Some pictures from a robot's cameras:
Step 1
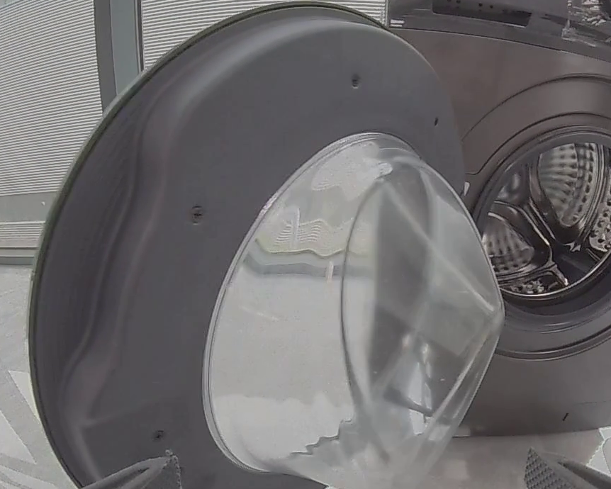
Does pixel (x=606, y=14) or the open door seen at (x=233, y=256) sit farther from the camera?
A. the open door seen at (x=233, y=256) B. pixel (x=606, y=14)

B

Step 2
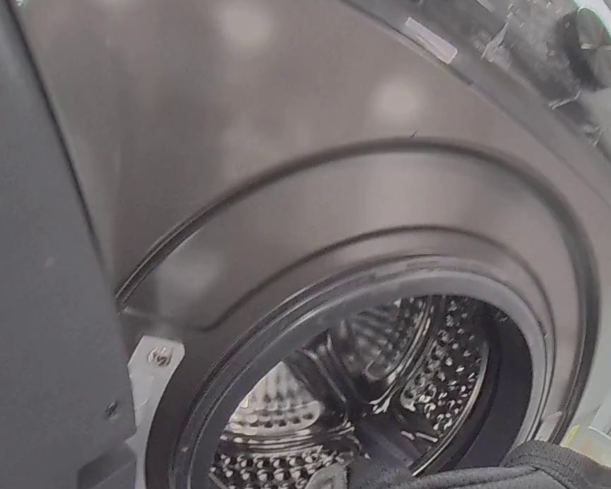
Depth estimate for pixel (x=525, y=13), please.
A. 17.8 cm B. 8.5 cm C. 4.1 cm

A

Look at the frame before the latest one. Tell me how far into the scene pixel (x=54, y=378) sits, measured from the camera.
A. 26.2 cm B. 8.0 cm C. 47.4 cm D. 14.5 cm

D

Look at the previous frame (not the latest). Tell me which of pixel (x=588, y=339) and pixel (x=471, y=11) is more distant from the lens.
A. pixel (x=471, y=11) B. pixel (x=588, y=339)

B

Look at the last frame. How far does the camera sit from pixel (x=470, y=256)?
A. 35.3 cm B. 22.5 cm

B

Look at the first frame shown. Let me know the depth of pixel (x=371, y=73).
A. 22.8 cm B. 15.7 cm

A

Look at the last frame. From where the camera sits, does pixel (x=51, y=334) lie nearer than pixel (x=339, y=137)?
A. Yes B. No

A

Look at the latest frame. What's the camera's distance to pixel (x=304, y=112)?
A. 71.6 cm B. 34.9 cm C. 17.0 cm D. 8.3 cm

C

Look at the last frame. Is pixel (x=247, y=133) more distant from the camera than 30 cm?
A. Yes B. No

B

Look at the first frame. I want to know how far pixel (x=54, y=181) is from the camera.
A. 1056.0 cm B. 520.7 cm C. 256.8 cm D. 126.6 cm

D

